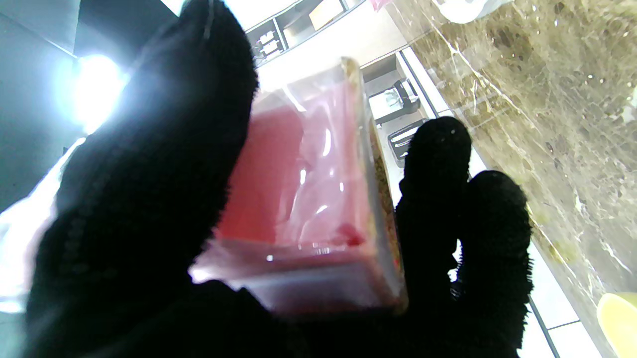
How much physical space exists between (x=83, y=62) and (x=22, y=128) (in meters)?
0.851

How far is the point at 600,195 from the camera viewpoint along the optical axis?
22.2 centimetres

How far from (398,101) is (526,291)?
0.676 meters

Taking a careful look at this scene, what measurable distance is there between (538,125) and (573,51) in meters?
0.097

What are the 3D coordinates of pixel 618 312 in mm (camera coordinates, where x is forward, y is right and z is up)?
(203, 228, -100)

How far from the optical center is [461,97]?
0.443 m

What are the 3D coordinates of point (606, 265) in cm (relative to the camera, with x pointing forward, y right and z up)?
(25.6, 27.4, -8.0)

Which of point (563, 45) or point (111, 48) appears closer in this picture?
point (563, 45)

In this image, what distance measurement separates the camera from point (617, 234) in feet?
0.731

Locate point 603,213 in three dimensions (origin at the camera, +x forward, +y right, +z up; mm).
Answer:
(228, 241, -26)

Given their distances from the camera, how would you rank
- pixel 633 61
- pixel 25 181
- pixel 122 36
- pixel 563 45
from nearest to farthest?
1. pixel 633 61
2. pixel 563 45
3. pixel 25 181
4. pixel 122 36

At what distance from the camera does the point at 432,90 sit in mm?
674

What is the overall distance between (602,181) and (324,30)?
2.958ft

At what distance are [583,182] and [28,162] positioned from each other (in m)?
2.878

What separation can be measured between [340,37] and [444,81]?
1.685 ft

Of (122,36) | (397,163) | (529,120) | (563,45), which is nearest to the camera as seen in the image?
(563,45)

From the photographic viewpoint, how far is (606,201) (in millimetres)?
218

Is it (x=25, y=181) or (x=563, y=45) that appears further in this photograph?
(x=25, y=181)

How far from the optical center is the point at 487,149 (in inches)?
17.01

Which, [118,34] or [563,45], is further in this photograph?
[118,34]

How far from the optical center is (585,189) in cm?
23.9

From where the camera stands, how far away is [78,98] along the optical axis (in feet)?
7.506

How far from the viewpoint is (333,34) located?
2.954 feet
